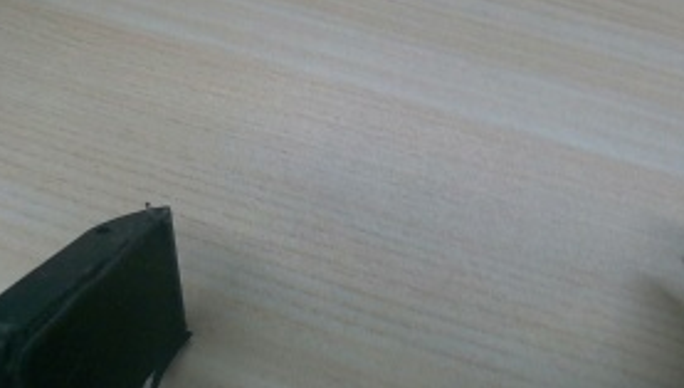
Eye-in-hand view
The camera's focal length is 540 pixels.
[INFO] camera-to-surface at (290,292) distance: 10 cm.
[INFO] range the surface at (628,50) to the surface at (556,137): 3 cm.
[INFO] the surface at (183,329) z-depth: 10 cm.
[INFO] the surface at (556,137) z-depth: 11 cm.
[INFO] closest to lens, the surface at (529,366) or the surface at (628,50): The surface at (529,366).
